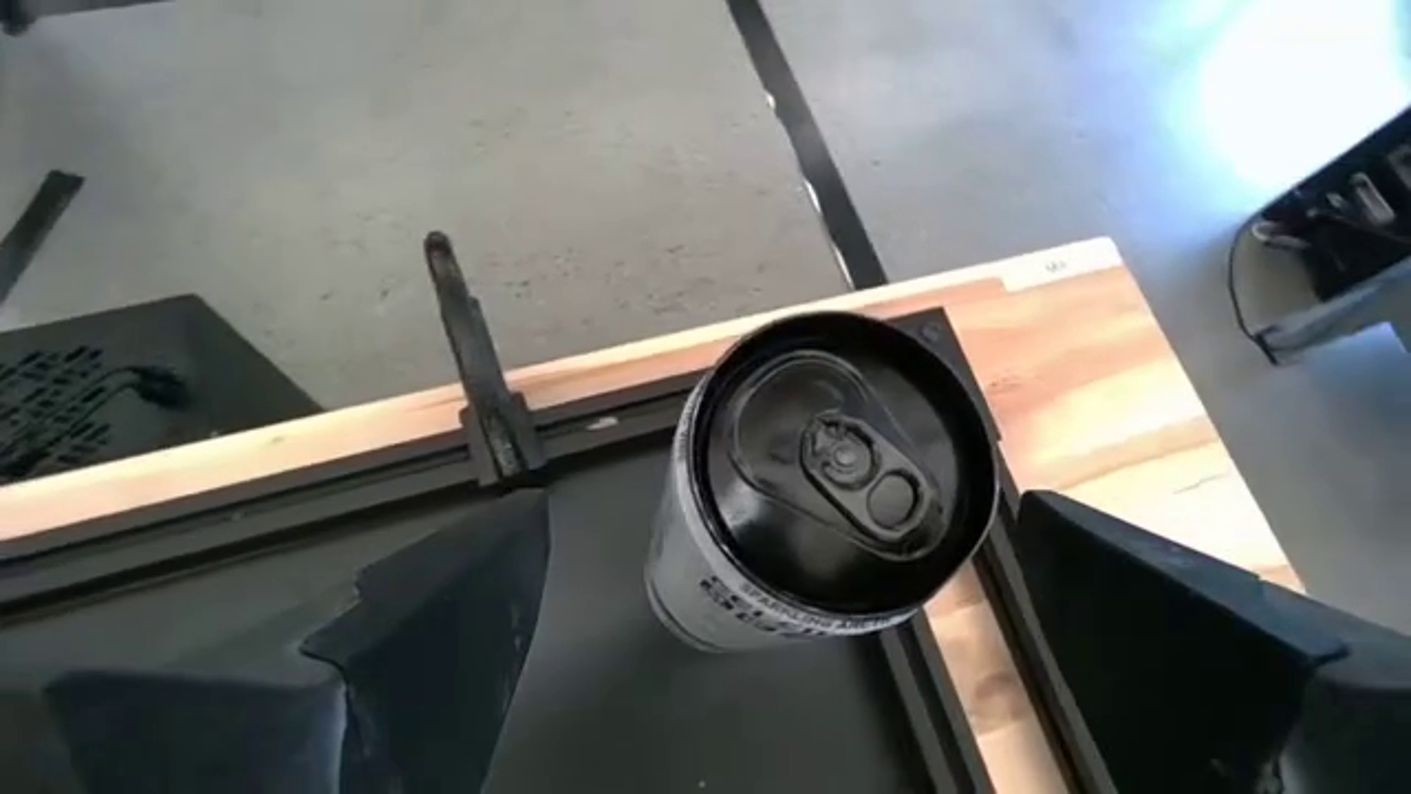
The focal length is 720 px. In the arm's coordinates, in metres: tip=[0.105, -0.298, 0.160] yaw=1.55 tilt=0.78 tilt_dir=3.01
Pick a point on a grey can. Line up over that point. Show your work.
Grey can: at (827, 490)
Where the gripper would land: (771, 535)
Error right in the image ≈ 0.010 m
Error up in the image ≈ 0.007 m
Image right, in the arm's axes = (cos(yaw), sin(yaw)) = (cos(1.55), sin(1.55)) = (0.021, 1.000)
Image up, in the arm's axes = (-sin(yaw), cos(yaw)) = (-1.000, 0.021)
Move = error right × image right + error up × image up = 0.010 × (0.021, 1.000) + 0.007 × (-1.000, 0.021) = (-0.007, 0.010) m
Target = tip + move = (0.105, -0.298) + (-0.007, 0.010) = (0.098, -0.288) m
Distance to move = √((-0.007)² + 0.010²) = 0.012 m
Lined up to begin with (within 0.02 m)? 0.012 < 0.02, so yes
